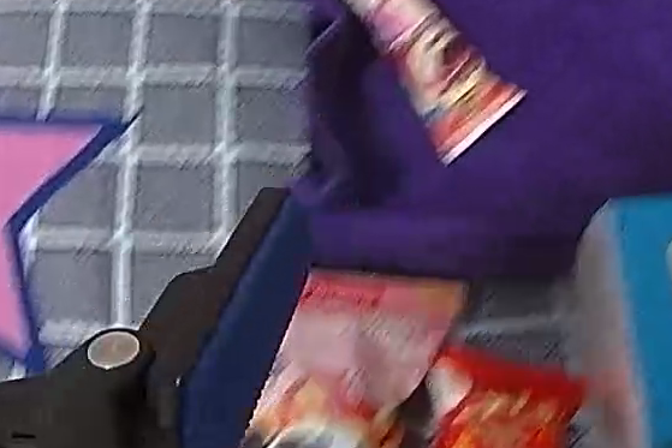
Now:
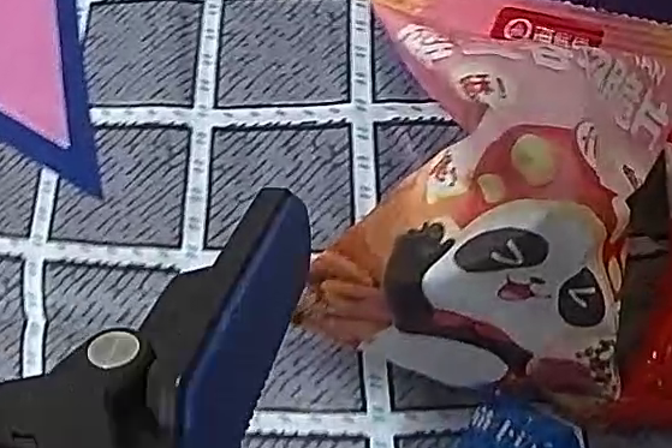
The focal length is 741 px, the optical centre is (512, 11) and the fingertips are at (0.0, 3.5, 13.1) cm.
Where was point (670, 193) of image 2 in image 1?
[432, 400]
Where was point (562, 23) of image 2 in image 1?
[351, 287]
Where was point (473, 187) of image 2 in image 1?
[287, 402]
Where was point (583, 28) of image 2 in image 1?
[367, 290]
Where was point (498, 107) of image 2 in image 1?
[295, 358]
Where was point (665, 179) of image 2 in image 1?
[428, 390]
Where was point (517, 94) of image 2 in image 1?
[308, 348]
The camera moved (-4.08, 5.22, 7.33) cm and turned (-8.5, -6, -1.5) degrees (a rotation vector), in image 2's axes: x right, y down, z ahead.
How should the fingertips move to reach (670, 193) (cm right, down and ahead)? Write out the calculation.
Match in image 1: (432, 400)
Lens distortion: too large to triangulate
Estimated depth ≈ 16.6 cm
Right of the camera ≈ 3.7 cm
Down from the camera ≈ 4.3 cm
From the fingertips = (right, down, depth) - fingertips = (3.7, 4.3, 16.6) - (0.0, 3.5, 13.1) = (3.7, 0.8, 3.5) cm
Between the fingers? no
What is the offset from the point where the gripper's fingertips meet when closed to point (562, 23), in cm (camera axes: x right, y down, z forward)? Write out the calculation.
Match in image 1: (351, 287)
Lens distortion: too large to triangulate
Estimated depth ≈ 15.6 cm
Right of the camera = (x - centre x) · depth / focal length = (562 - 512) · 15.6 / 741 = 1.1 cm
Down from the camera = (y - centre y) · depth / focal length = (23 - 11) · 15.6 / 741 = 0.3 cm
From the fingertips = (right, down, depth) - fingertips = (1.1, 0.3, 15.6) - (0.0, 3.5, 13.1) = (1.1, -3.2, 2.5) cm
Between the fingers? no
